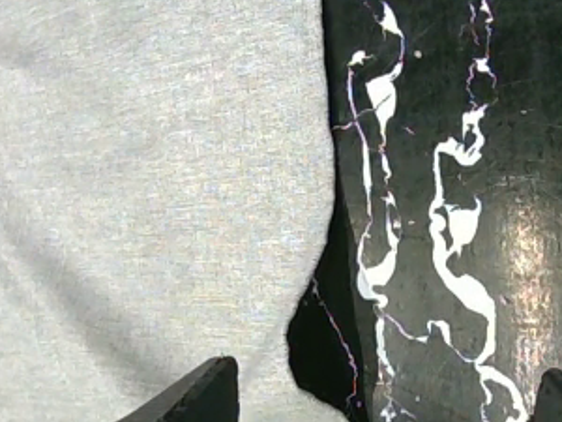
From where the picture was taken, the surface at [480, 246] is about two hundred seventy-six millimetres away.
Going straight from the surface at [480, 246] to the napkin at pixel [79, 107] covers two hundred fifty-one millimetres.
The napkin at pixel [79, 107] has a depth from the camera of four hundred thirty millimetres.
Taking depth into account, the surface at [502, 113] and the surface at [173, 72] are one hundred seventy-seven millimetres apart.
